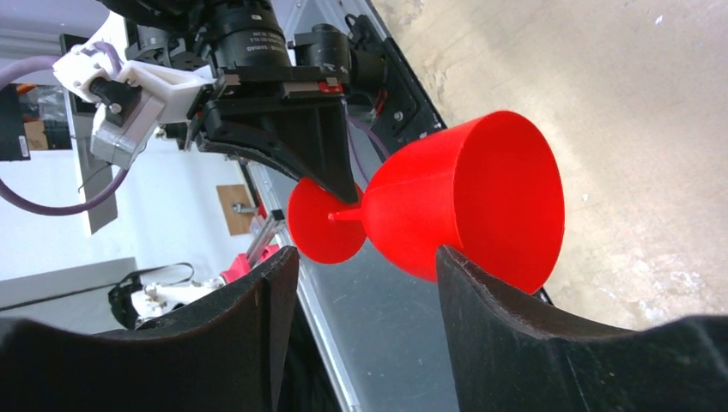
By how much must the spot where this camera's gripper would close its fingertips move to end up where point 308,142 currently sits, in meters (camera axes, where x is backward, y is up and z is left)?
(-0.130, 0.068, 0.045)

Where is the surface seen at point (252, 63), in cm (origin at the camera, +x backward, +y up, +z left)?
(-25.4, 10.2, 8.1)

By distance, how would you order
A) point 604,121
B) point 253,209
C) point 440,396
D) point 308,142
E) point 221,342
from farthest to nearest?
point 253,209 > point 440,396 > point 604,121 > point 308,142 > point 221,342

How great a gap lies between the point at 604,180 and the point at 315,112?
0.946 feet

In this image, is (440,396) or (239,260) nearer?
(440,396)

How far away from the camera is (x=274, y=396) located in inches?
4.34

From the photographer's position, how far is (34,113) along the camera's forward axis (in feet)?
8.55

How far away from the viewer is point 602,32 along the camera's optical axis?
347 mm

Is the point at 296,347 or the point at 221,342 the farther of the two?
the point at 296,347

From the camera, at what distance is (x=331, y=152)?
0.29 meters

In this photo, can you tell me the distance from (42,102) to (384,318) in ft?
10.41

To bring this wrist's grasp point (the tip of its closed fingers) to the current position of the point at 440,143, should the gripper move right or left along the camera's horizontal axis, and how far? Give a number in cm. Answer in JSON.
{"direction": "right", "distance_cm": 3.2}

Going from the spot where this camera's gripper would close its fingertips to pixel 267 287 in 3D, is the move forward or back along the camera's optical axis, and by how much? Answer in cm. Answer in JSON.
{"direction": "back", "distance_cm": 4.8}

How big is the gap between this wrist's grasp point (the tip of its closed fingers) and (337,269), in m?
0.62

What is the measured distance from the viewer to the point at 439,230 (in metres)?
0.15

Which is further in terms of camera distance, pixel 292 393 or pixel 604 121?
pixel 292 393

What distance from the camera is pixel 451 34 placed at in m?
0.48

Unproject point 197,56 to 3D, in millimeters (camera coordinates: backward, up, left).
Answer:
(-273, 115, 129)

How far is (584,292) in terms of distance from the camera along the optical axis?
0.40m

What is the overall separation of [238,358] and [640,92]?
394 millimetres

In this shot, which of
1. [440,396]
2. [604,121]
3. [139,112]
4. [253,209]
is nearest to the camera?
[139,112]

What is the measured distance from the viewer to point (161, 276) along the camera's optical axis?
94.32 inches

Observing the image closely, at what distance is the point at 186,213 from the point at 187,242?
0.23 m

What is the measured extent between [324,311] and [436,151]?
730 millimetres

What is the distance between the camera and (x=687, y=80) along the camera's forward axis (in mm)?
305

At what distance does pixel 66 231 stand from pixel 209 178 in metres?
0.95

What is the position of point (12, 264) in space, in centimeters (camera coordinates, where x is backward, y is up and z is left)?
(-207.2, -29.6, 201.5)
